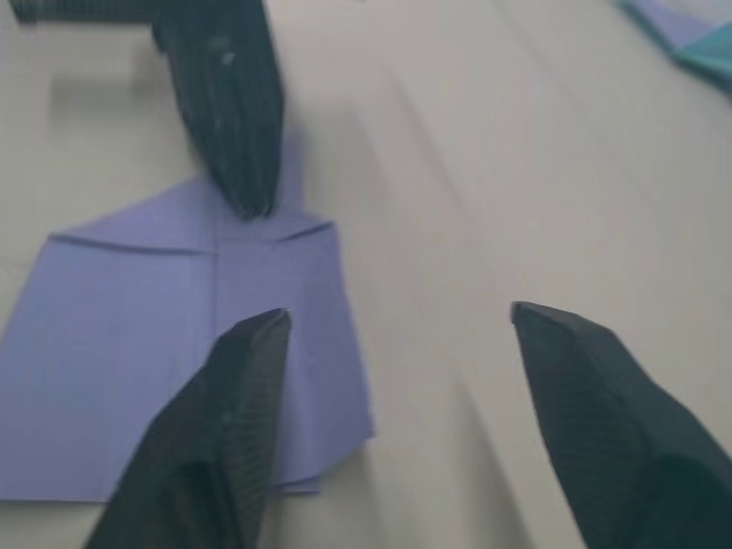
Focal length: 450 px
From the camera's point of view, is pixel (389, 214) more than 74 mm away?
yep
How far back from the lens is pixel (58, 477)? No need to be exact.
It's 98 mm away.
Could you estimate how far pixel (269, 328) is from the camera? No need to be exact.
87 mm.
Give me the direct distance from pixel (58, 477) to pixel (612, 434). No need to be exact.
Close to 112 mm.
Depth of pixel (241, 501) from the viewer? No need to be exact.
64 mm.
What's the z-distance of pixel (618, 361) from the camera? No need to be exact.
About 69 mm from the camera.
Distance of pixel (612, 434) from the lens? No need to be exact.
About 63 mm from the camera.
